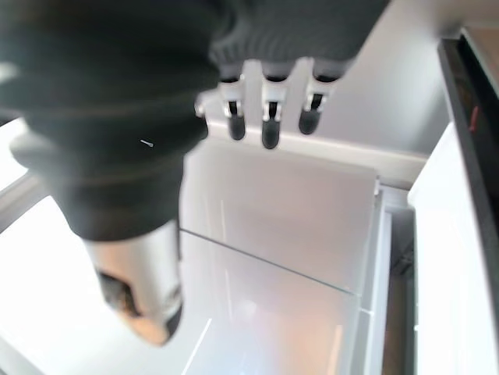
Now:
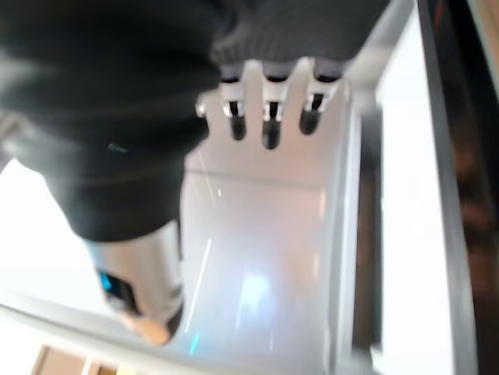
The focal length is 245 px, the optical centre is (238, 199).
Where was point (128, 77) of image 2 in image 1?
on the gripper
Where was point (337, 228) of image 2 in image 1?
[361, 338]
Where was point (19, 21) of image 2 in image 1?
on the gripper
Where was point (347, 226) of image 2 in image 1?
[373, 338]
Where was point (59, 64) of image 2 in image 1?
on the gripper
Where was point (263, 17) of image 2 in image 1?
on the gripper
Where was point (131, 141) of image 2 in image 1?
on the gripper
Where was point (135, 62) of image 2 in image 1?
on the gripper
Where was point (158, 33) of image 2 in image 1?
on the gripper
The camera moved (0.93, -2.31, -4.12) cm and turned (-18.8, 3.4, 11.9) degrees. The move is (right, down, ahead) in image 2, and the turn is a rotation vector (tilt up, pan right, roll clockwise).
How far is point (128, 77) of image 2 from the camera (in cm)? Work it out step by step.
In image 1: it moves with the camera, so can't triangulate
Depth ≈ 4.7 cm
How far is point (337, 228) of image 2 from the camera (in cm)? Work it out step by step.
In image 1: (361, 338)
Lens distortion: small
With the camera's turn undone = (361, 338) rotated by (18.8, -3.4, -11.9) degrees = (347, 222)
Shift in x = 347 - 337 = 10 px
Pixels from centre = 347 - 238 = 109 px
Depth = (focal length × move right - pixels from centre × move ahead) / shift = (245 × 0.93 - 109 × (-4.12)) / 10 = (227.85 - (-449.08)) / 10 = 676.93 / 10 = 67.7 cm
